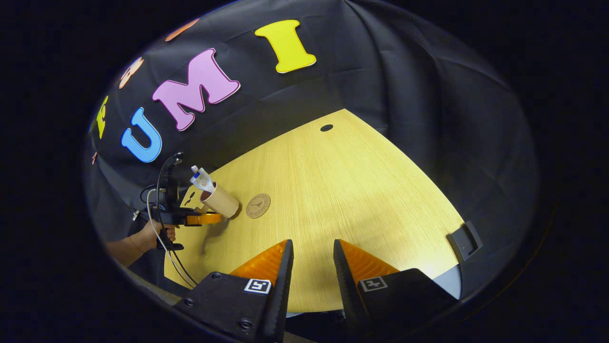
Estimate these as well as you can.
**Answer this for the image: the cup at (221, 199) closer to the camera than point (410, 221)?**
no

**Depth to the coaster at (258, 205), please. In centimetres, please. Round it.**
44 centimetres

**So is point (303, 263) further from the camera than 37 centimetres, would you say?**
no

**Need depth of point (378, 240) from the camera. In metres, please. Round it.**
0.23 metres

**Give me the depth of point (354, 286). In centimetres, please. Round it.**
7 centimetres

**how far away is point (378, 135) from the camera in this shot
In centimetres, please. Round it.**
43 centimetres

